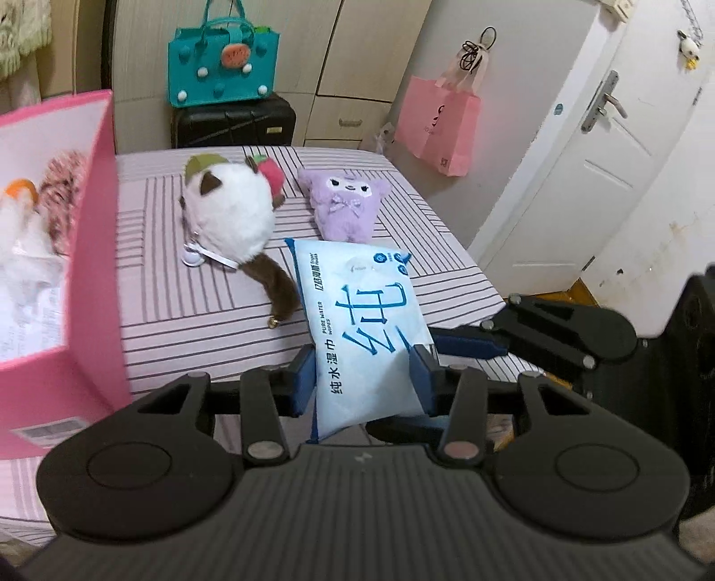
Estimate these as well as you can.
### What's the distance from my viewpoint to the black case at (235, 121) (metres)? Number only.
0.753

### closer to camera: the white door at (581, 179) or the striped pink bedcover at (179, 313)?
striped pink bedcover

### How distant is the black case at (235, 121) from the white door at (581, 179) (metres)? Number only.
1.054

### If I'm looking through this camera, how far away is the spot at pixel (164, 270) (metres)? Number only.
0.233

